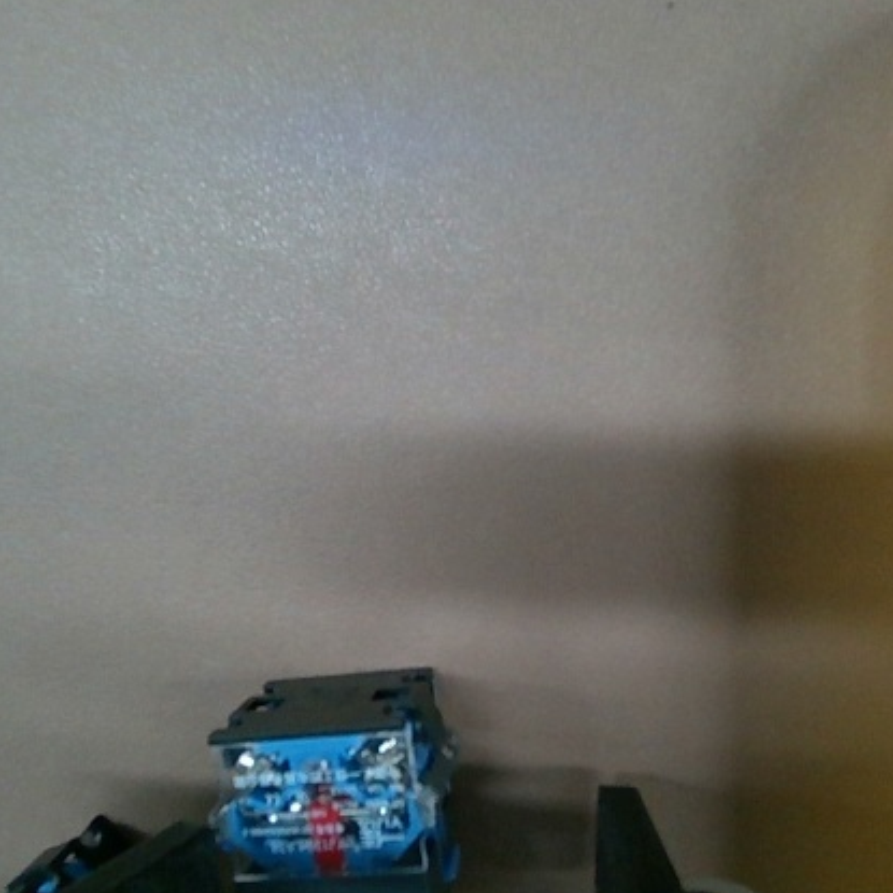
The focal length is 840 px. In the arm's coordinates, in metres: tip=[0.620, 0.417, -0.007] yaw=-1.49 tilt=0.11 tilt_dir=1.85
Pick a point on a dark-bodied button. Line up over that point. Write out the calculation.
Dark-bodied button: pixel (334, 814)
Where the gripper would land: (411, 818)
Error right in the picture ≈ -0.007 m
Error up in the picture ≈ 0.016 m
Picture right, in the arm's axes = (cos(yaw), sin(yaw)) = (cos(-1.49), sin(-1.49)) = (0.081, -0.997)
Picture up, in the arm's axes = (-sin(yaw), cos(yaw)) = (0.997, 0.081)
Move = error right × picture right + error up × picture up = -0.007 × (0.081, -0.997) + 0.016 × (0.997, 0.081) = (0.015, 0.008) m
New position = tip + move = (0.620, 0.417) + (0.015, 0.008) = (0.635, 0.425) m
Length of the move = √(0.015² + 0.008²) = 0.017 m
Lined up before moving (within 0.02 m)? 0.017 < 0.02, so yes
